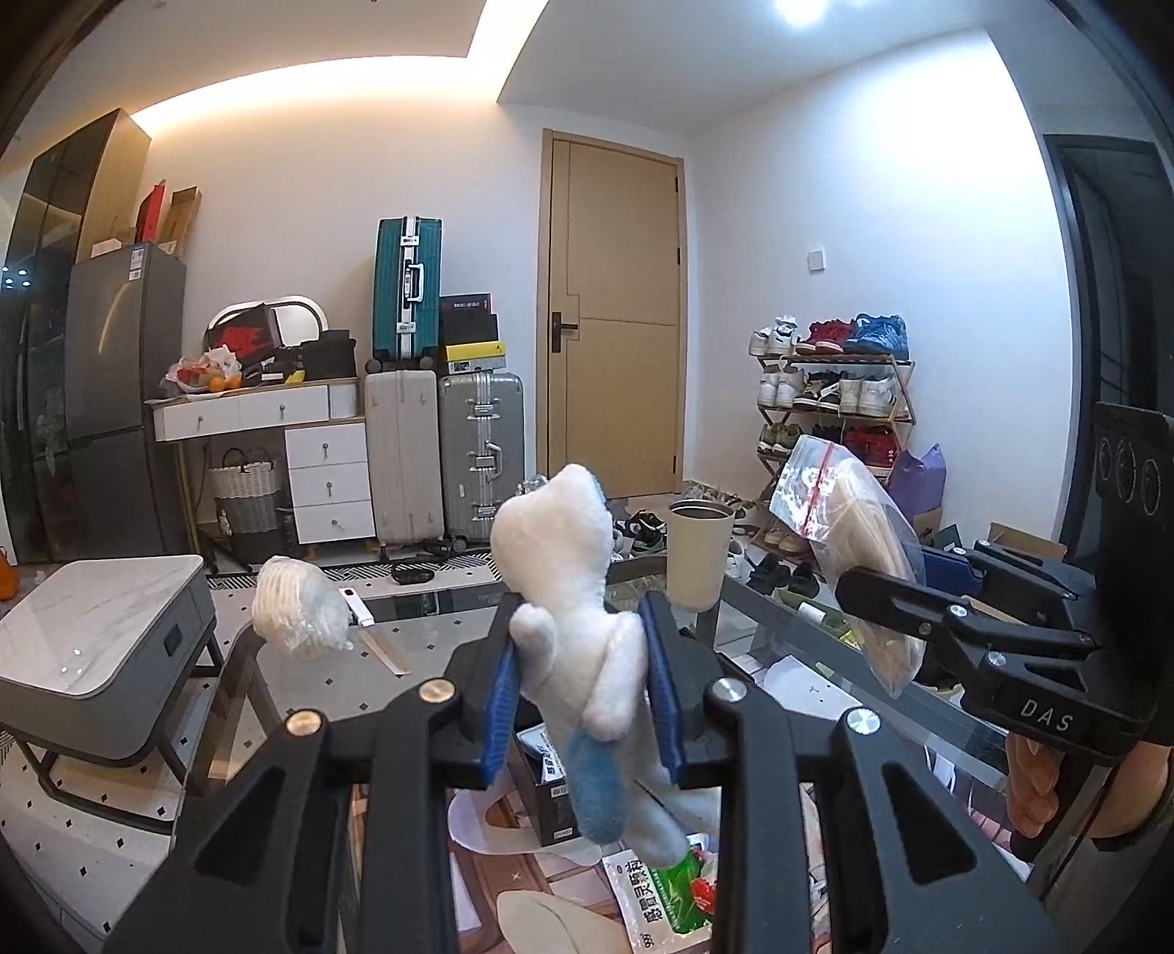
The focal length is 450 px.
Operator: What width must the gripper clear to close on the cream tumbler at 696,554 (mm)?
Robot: It measures about 71 mm.
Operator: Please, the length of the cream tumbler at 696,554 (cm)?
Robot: That's around 13.8 cm.
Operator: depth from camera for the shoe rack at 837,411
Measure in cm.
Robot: That's 140.6 cm.
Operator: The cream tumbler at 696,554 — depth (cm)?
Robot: Somewhere near 51.2 cm.
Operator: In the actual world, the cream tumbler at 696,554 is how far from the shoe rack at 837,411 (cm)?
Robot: roughly 122.9 cm
